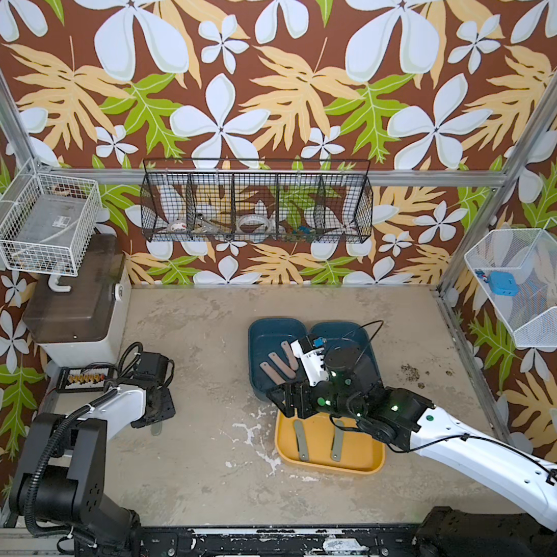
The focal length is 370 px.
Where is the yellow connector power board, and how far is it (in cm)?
(70, 378), 98.7 cm
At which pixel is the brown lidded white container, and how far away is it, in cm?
(85, 318), 87.8 cm
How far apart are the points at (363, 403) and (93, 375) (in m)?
0.724
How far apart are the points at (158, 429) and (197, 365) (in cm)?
20.6
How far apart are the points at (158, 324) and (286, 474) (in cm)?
56.8
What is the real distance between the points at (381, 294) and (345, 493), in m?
0.646
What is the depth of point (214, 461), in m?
0.872
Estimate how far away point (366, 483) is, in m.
0.846
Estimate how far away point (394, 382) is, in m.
1.008
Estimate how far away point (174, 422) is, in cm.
93.6
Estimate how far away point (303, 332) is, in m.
1.028
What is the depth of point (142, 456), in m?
0.886
